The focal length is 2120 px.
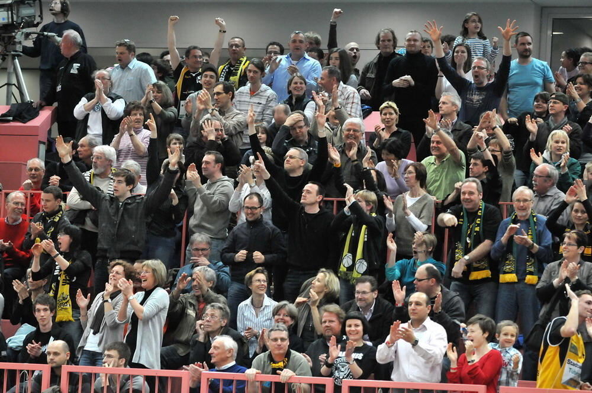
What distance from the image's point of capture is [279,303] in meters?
17.5

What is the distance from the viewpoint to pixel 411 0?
35.7 m

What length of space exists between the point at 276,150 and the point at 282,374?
679 cm

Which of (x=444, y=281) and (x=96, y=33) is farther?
(x=96, y=33)

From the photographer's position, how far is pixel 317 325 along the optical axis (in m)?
17.5

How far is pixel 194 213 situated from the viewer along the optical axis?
20.7 meters

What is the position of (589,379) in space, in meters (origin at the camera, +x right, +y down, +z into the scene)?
(2.14, 1.33, 15.43)

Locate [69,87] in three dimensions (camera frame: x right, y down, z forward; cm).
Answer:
(-280, -134, 2622)

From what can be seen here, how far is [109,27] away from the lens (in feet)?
123

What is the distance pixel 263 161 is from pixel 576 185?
3.32 metres

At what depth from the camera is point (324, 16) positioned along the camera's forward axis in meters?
36.3

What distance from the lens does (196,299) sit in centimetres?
1842

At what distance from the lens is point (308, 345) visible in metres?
17.6

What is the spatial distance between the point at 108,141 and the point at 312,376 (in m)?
8.54

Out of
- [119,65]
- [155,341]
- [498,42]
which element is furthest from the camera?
[498,42]

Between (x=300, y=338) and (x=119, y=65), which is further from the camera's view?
(x=119, y=65)

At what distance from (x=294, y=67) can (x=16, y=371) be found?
25.3 feet

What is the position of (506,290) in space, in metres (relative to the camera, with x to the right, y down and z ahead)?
(1.81, 0.81, 18.17)

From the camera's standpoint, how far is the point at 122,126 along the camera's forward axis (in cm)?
2245

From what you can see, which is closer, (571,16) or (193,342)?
(193,342)

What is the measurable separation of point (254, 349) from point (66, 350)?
1.59 m

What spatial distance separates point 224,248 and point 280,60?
6.99 m

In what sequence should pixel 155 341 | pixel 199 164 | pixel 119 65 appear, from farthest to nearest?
pixel 119 65, pixel 199 164, pixel 155 341
